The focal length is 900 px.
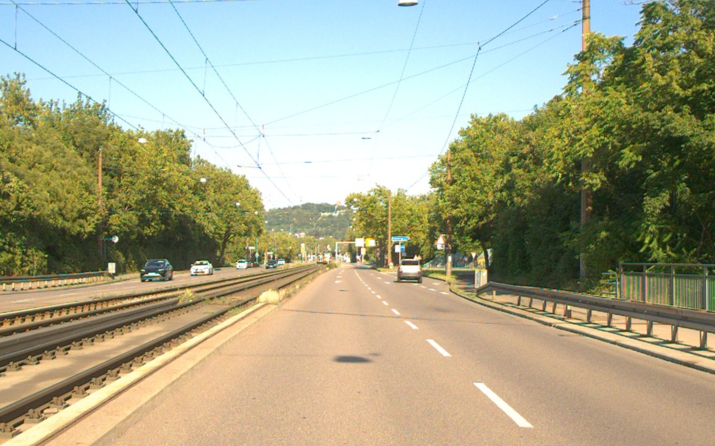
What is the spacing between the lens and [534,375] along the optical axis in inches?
470

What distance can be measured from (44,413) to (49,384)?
224cm

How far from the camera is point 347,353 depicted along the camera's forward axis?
1423 centimetres

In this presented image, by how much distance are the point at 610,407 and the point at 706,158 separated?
22176mm

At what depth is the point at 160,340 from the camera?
16.4m

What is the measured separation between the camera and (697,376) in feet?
40.1

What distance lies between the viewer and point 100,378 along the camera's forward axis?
35.0 feet

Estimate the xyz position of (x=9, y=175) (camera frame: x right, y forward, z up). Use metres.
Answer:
(-23.29, 60.83, 3.00)

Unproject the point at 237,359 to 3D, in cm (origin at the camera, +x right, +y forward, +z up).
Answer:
(-174, 1300, -188)

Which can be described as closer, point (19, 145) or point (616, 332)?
point (616, 332)

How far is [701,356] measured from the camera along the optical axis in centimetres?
1393

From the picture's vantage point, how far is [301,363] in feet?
42.0

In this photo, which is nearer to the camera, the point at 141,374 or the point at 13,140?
the point at 141,374

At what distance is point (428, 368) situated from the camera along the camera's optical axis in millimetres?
12522

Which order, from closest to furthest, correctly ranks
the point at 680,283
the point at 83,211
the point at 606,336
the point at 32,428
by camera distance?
the point at 32,428 < the point at 606,336 < the point at 680,283 < the point at 83,211

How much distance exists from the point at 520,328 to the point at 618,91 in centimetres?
1265

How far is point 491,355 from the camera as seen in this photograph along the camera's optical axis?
1446cm

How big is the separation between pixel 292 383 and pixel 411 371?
201cm

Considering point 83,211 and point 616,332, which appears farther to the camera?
point 83,211

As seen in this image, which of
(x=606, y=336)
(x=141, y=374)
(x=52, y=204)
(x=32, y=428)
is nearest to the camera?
(x=32, y=428)

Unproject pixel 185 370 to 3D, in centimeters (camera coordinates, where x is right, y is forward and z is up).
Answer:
(-202, 1061, -165)

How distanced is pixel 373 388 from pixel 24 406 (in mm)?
3934

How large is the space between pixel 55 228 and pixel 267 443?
6673 centimetres
